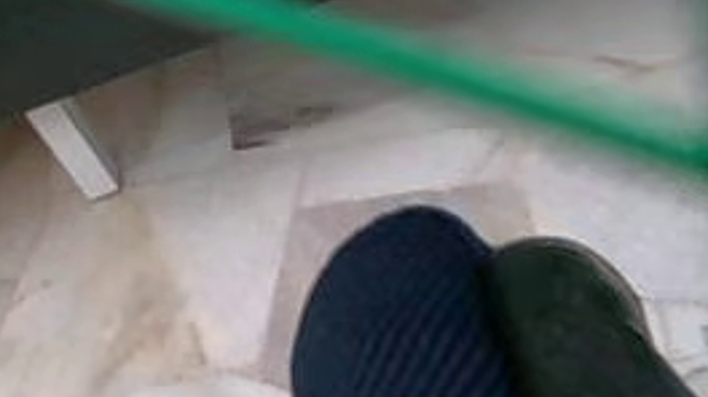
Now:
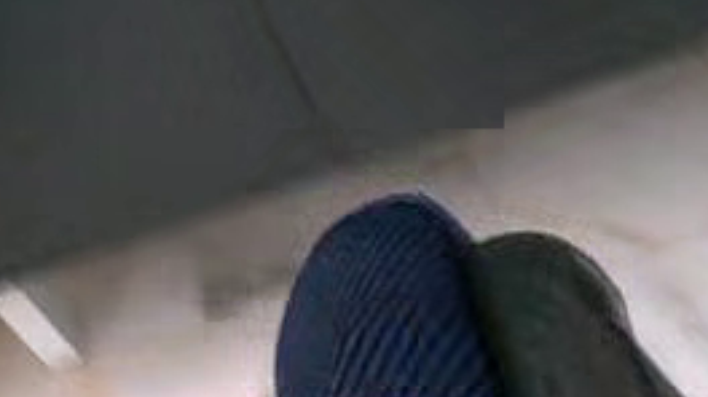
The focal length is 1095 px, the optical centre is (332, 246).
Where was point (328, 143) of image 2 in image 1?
out of view
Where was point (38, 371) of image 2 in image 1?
[77, 196]
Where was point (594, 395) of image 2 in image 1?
on the gripper
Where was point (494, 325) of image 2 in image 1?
on the gripper
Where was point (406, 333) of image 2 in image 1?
on the gripper
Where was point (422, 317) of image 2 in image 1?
on the gripper
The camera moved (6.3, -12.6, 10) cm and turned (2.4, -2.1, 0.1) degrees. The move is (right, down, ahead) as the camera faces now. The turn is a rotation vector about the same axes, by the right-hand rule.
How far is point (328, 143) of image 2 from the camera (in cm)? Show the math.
In image 1: out of view, so can't triangulate
Depth by eye ≈ 81.3 cm
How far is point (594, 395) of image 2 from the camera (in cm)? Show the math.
In image 1: it moves with the camera, so can't triangulate
Depth by eye ≈ 6.8 cm
